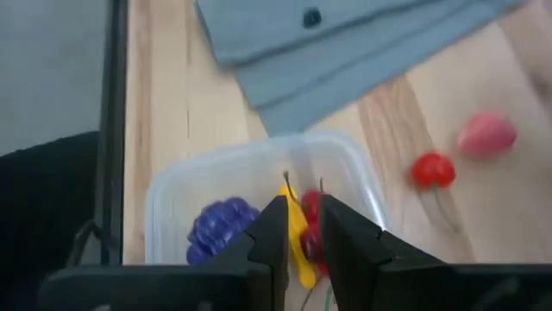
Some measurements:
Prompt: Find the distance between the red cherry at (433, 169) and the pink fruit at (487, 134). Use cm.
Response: 4.1

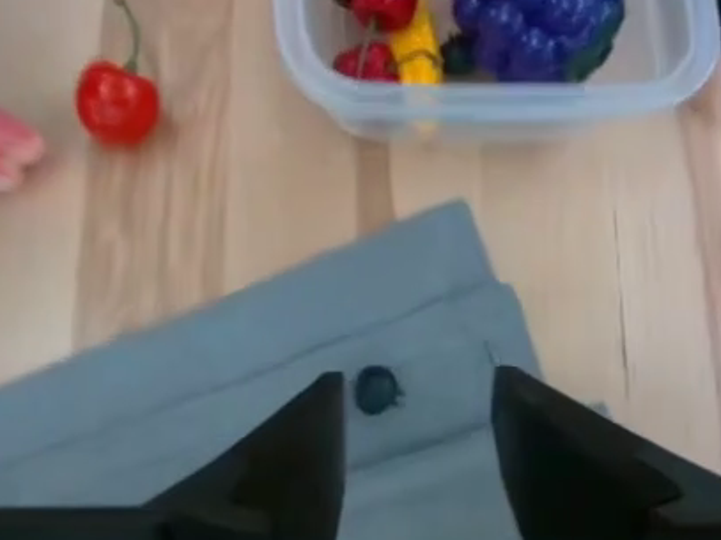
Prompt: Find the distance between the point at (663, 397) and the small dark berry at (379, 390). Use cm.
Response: 9.6

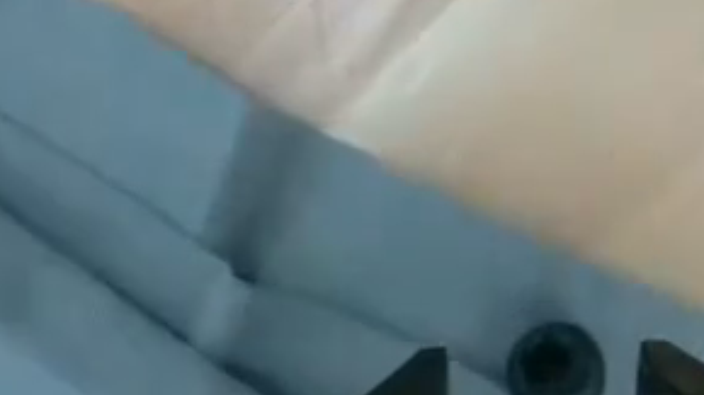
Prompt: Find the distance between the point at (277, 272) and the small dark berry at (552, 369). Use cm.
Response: 4.6

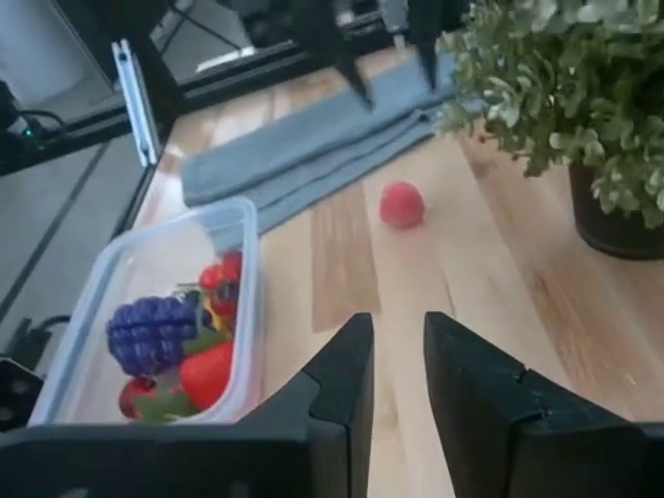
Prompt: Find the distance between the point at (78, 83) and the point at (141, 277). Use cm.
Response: 406.5

